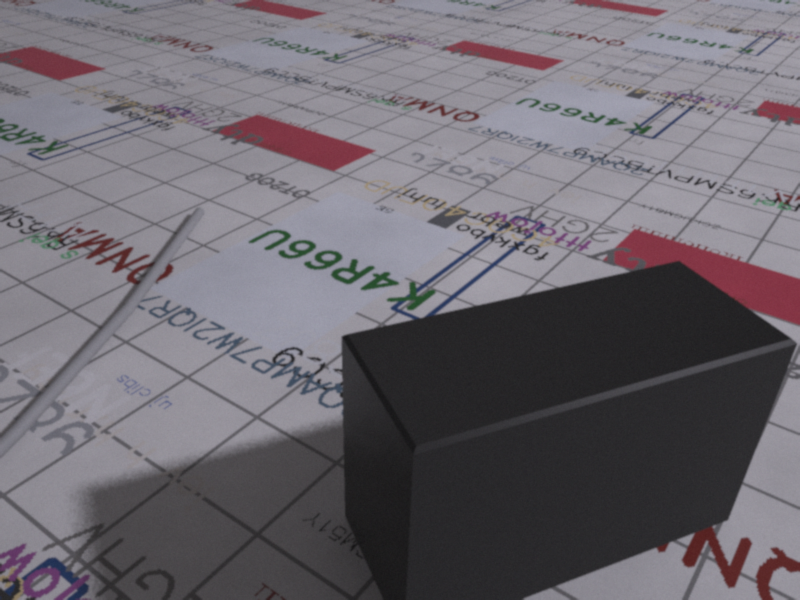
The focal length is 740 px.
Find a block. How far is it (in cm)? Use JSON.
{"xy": [551, 431], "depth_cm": 15.4}
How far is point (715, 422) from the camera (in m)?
0.178
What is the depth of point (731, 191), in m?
0.397
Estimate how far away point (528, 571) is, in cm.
17.9
